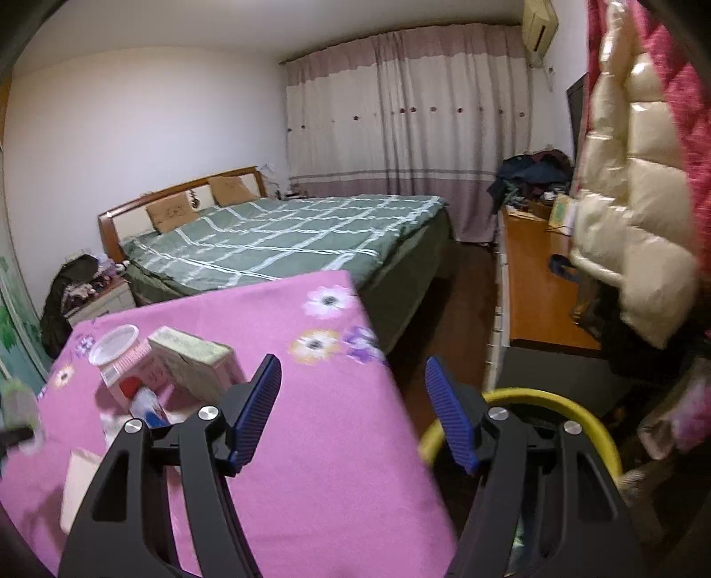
**Seen from the camera, which is farther off, the point at column 536, row 244 or the point at column 244, row 343?**
the point at column 536, row 244

**How far back from the lens is the point at column 298, row 422, in meters?**
about 0.22 m

**I need the depth offset of the point at column 386, row 218 relative to the point at column 377, row 233, please. (in meters)**
about 0.28 m

**between the point at column 321, row 162 and the point at column 385, row 214 which is further from camera**
the point at column 321, row 162

**The point at column 321, row 162 to the point at column 377, row 233, how far, in meters?**
about 2.36 m

**What's the length of the vector from the point at column 244, row 343 to the point at column 298, row 422, in meters?**
about 0.15 m

**Compute the norm of the vector from the point at column 386, row 218 to the point at column 385, row 214. (in meters)**
about 0.11 m

